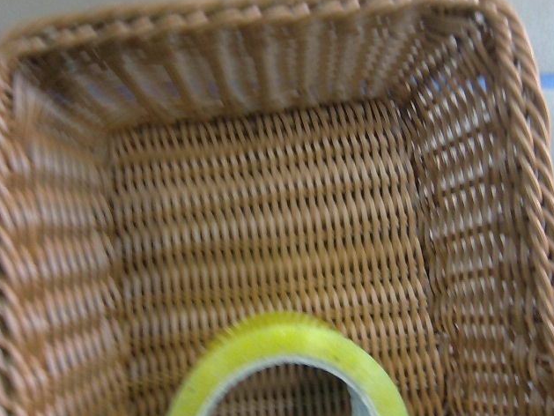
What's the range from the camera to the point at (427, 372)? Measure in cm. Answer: The camera is 22.3 cm from the point at (427, 372).
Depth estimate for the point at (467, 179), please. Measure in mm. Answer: It's 206 mm away.
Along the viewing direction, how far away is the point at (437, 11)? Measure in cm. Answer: Around 18.4 cm.
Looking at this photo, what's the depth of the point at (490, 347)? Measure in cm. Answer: Maybe 20.0 cm.
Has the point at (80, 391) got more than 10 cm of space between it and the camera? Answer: yep
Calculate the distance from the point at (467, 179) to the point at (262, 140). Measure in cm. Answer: approx 11.1 cm
